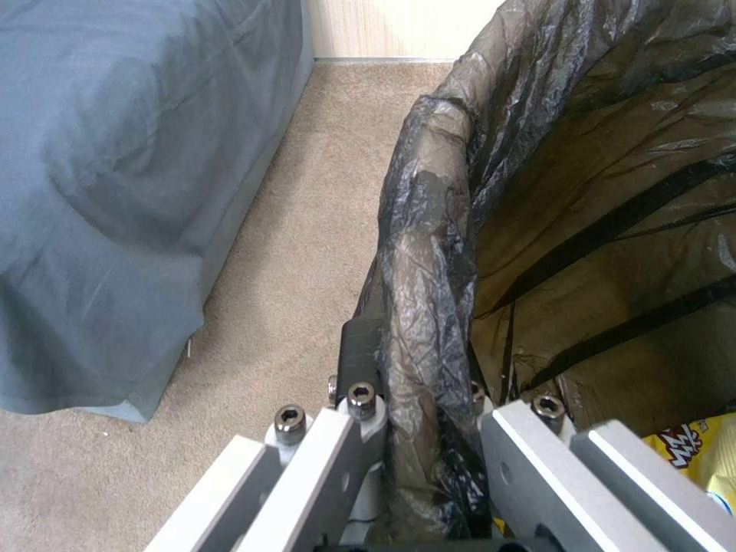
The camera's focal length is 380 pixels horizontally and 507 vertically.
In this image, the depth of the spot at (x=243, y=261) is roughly 680 mm.
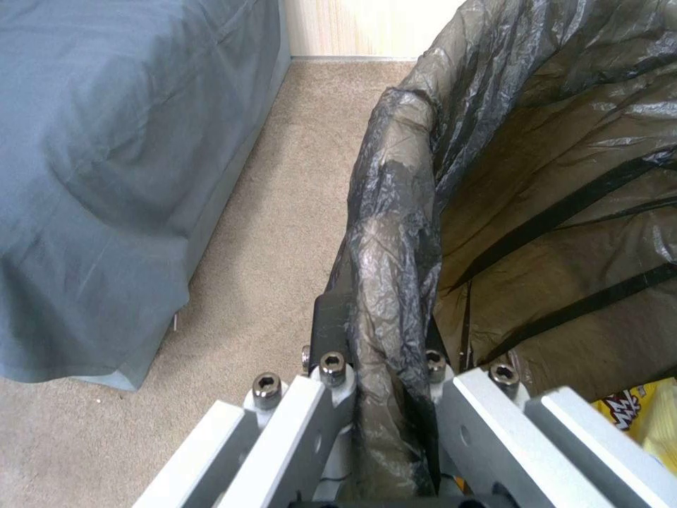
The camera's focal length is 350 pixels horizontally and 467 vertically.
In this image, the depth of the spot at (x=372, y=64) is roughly 968 mm.
